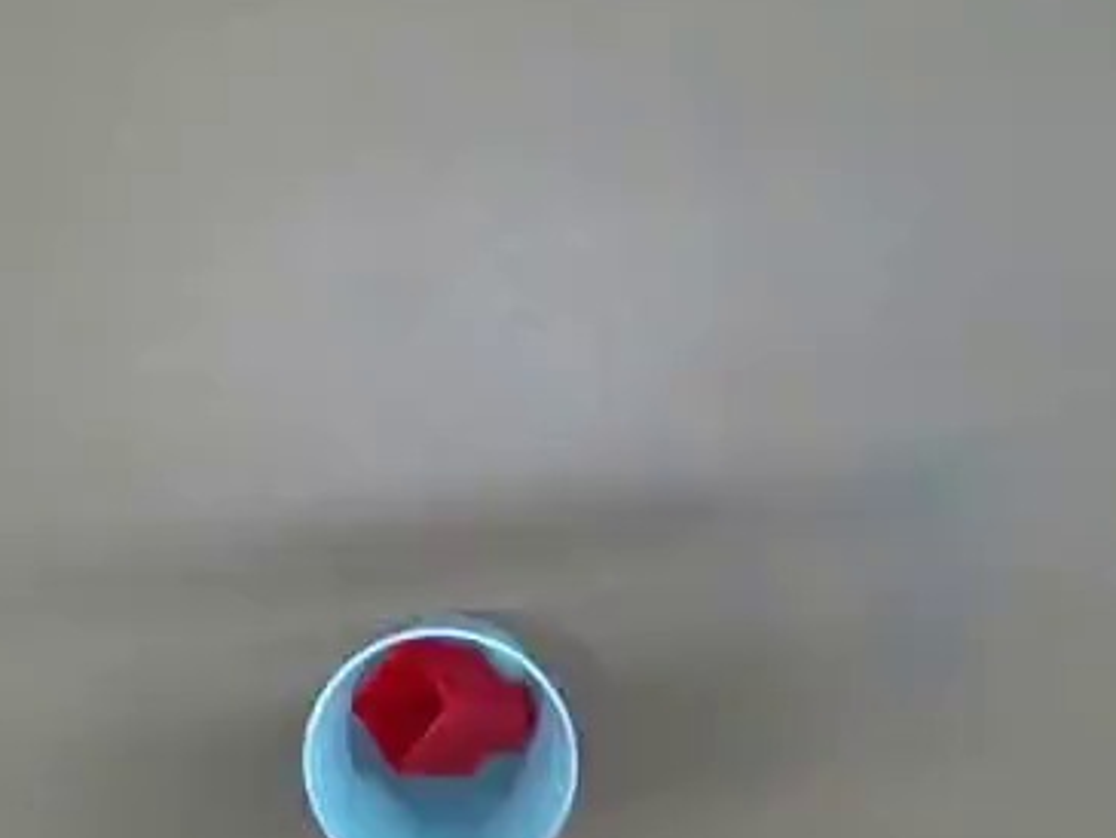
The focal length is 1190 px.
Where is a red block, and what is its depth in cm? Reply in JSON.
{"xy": [435, 708], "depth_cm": 36.5}
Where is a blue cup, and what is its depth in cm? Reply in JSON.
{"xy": [423, 836], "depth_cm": 36.1}
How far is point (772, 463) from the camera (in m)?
0.404
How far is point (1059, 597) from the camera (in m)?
0.407
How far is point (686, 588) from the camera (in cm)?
40.8
